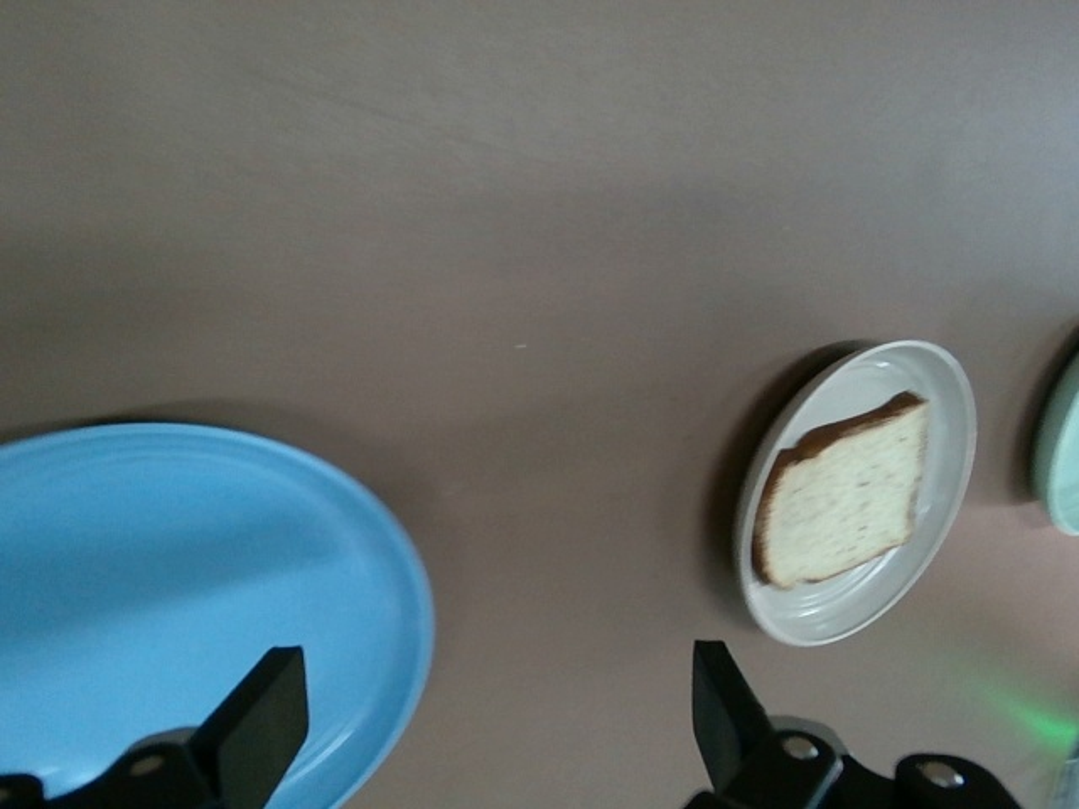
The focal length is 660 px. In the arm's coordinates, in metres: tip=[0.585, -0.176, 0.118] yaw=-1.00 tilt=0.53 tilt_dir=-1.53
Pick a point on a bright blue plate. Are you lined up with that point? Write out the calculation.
Bright blue plate: at (171, 551)
Where the gripper would land: (380, 469)
Gap right in the picture ≈ -0.080 m
Gap up in the picture ≈ -0.012 m
Picture right, in the arm's axes = (cos(yaw), sin(yaw)) = (cos(-1.00), sin(-1.00)) = (0.540, -0.841)
Picture up, in the arm's axes = (-sin(yaw), cos(yaw)) = (0.841, 0.540)
Move = gap right * picture right + gap up * picture up = -0.080 * (0.540, -0.841) + (-0.012) * (0.841, 0.540) = (-0.053, 0.061) m
Goal = tip + move = (0.585, -0.176) + (-0.053, 0.061) = (0.532, -0.115) m
Distance to move = sqrt((-0.053)^2 + 0.061^2) = 0.081 m
Lined up (within 0.02 m)? 0.081 >= 0.02, so no
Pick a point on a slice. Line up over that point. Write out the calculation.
Slice: at (840, 489)
Where the gripper would land: (380, 469)
Gap right in the picture ≈ 0.263 m
Gap up in the picture ≈ -0.064 m
Picture right, in the arm's axes = (cos(yaw), sin(yaw)) = (cos(-1.00), sin(-1.00)) = (0.540, -0.841)
Picture up, in the arm's axes = (-sin(yaw), cos(yaw)) = (0.841, 0.540)
Move = gap right * picture right + gap up * picture up = 0.263 * (0.540, -0.841) + (-0.064) * (0.841, 0.540) = (0.088, -0.256) m
Goal = tip + move = (0.585, -0.176) + (0.088, -0.256) = (0.673, -0.432) m
Distance to move = sqrt(0.088^2 + (-0.256)^2) = 0.271 m
Lined up already (within 0.02 m)? 0.271 >= 0.02, so no
